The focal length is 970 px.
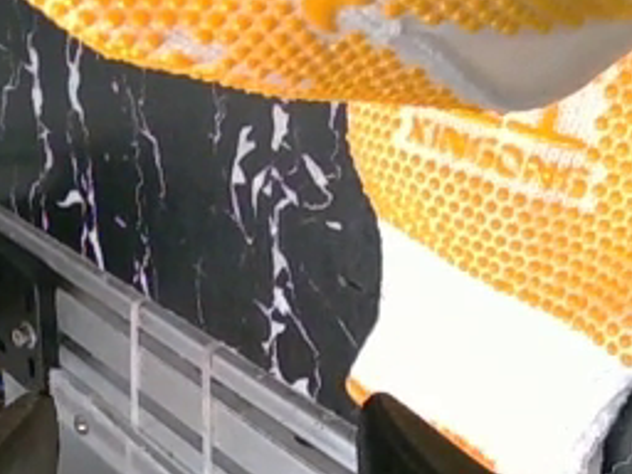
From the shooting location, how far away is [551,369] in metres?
0.233

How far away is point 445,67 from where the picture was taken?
0.158 m

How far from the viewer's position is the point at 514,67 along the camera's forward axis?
0.164 meters

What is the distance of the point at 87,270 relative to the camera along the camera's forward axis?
0.415 m

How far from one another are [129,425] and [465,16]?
0.308 m

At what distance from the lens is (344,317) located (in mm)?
299

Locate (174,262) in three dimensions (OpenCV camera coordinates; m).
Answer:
(-0.054, 0.010, 0.363)

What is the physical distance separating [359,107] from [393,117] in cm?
1.5

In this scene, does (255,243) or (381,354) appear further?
(255,243)

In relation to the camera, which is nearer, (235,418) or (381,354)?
(381,354)

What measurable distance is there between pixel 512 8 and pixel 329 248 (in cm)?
15.3

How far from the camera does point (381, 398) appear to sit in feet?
0.460

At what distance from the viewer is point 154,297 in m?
0.379

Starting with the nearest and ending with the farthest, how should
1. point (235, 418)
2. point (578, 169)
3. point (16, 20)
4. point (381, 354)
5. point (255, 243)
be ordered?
1. point (578, 169)
2. point (381, 354)
3. point (255, 243)
4. point (235, 418)
5. point (16, 20)

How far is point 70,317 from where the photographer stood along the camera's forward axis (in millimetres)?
437

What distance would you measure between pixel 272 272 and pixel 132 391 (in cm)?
12.4

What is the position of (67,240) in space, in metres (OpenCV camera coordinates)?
(-0.110, 0.002, 0.421)

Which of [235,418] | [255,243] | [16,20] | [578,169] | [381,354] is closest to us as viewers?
[578,169]

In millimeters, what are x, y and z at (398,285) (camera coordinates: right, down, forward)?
(22, 13, 266)

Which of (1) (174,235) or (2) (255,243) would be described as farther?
(1) (174,235)

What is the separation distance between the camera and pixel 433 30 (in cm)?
15.0

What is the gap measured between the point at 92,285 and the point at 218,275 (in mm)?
95
